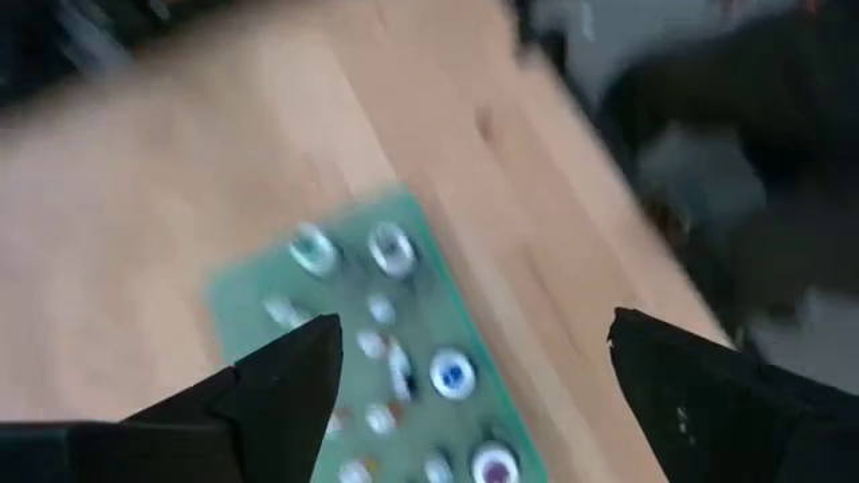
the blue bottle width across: 0.043 meters
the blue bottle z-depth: 0.370 meters
